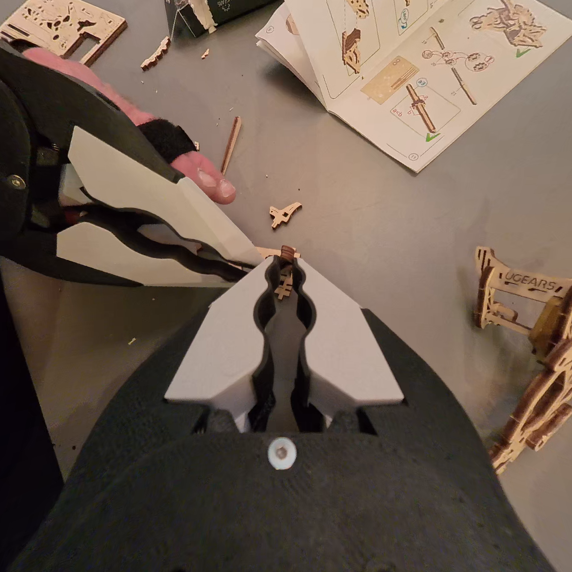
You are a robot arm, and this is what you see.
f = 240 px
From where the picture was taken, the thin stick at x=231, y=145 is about one hundred ninety-five millimetres away.
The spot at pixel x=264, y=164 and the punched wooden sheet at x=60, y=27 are three hundred sixteen millimetres apart.
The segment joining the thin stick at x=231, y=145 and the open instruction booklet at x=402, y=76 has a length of one hundred forty-two millimetres.
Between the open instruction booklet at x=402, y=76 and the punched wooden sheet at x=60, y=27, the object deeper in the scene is the punched wooden sheet.
